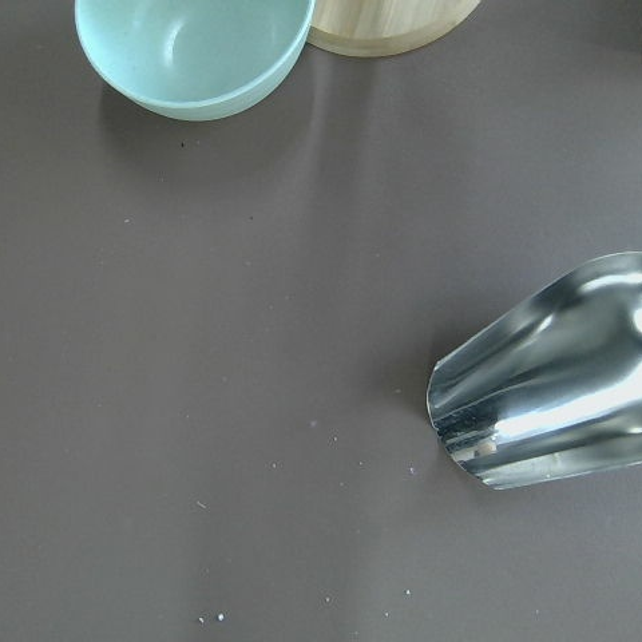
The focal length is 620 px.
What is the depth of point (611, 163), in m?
0.34
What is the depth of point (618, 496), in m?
0.32
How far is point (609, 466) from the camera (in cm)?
30.4
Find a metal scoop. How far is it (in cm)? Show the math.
Position in the image: (569, 376)
Endpoints: (553, 282), (591, 472)
Apparent span = √((591 − 553)² + (472 − 282)²) = 194 px
Actual span ≈ 9.6 cm
Depth = focal length × actual span ÷ apparent span = 620 × 9.6 ÷ 194 = 30.7 cm
